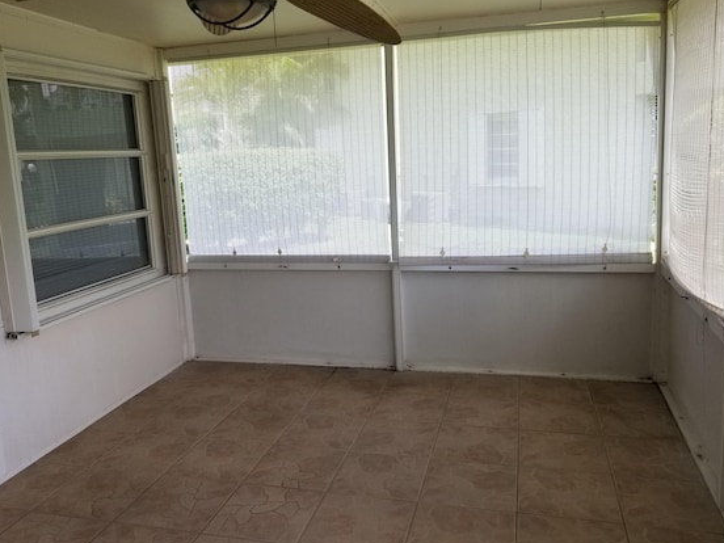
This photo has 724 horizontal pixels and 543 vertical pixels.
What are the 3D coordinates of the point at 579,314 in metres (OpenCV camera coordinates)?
(1.35, 0.26, 3.90)

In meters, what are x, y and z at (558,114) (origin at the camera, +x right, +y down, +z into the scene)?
(1.16, -0.93, 3.68)

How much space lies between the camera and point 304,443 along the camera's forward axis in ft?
10.6

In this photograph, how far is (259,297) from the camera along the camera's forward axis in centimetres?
443

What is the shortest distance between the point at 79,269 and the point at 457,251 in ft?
7.48

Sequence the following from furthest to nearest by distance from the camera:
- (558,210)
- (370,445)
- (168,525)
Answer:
(558,210) → (370,445) → (168,525)

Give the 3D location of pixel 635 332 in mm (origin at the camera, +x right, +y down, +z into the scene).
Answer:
(1674, 372, 3836)

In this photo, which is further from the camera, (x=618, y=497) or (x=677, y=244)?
(x=677, y=244)

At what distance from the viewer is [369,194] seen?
406cm

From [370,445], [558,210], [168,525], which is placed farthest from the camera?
[558,210]

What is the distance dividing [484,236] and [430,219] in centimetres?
36

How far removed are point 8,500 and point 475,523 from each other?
2071mm

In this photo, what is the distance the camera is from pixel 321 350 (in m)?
4.38

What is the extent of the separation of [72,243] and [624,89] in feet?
10.7

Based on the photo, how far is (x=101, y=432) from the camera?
3.45 m

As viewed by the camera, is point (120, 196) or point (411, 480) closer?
point (411, 480)

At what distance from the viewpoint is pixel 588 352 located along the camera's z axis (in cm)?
393

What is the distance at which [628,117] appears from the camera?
3.60 meters

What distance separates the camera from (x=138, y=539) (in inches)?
97.8

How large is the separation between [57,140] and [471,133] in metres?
2.39

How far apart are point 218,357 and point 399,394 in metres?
1.49

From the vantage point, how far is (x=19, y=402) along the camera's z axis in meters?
3.06

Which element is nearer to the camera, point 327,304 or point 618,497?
point 618,497
